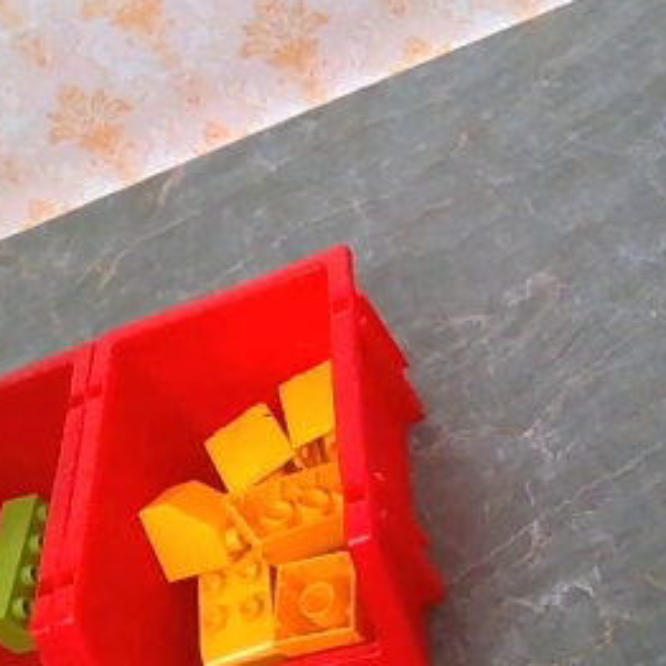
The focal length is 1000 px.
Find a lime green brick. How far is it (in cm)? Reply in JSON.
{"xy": [6, 596], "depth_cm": 42.4}
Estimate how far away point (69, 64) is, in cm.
61.3
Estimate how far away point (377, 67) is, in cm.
61.2
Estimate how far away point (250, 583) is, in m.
0.393
